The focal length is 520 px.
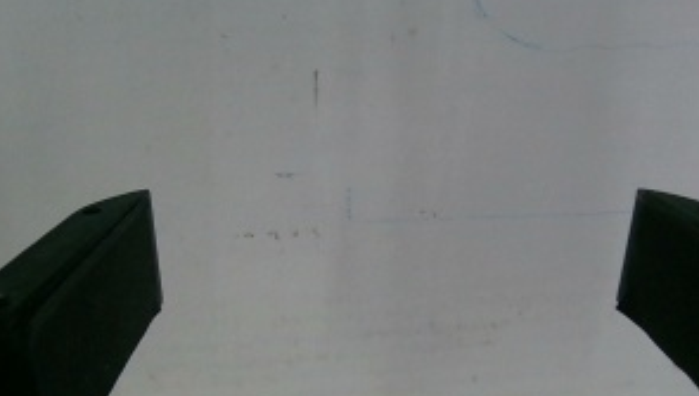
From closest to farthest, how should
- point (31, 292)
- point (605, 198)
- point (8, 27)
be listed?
point (31, 292), point (8, 27), point (605, 198)

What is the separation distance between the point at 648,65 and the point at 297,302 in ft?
0.602

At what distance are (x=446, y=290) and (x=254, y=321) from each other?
9.0 cm

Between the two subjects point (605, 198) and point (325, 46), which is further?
point (605, 198)

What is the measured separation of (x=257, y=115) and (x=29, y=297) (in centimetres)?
16.2

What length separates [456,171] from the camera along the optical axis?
0.225 metres

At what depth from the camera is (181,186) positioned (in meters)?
0.224

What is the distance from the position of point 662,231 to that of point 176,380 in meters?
0.227

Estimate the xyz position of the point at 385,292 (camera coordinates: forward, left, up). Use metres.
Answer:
(0.240, -0.016, -0.044)

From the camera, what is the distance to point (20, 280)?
0.212ft

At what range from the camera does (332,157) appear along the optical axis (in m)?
0.222

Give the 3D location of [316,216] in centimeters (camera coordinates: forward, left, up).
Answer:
(22.9, 1.5, -0.8)

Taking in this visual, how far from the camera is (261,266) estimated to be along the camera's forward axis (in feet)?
0.770

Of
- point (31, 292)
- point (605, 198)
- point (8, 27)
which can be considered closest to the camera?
point (31, 292)

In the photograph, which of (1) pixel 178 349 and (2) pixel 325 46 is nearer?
(2) pixel 325 46

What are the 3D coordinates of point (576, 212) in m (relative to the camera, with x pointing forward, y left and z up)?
(0.232, -0.102, -0.006)

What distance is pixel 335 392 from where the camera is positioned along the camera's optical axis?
25.4cm

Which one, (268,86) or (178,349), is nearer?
(268,86)

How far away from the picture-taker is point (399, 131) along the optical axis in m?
0.220

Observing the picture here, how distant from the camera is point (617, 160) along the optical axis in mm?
226

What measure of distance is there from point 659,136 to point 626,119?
0.056ft

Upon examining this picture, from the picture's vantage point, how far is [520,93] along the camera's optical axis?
0.217 meters

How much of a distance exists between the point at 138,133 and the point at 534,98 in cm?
16.9
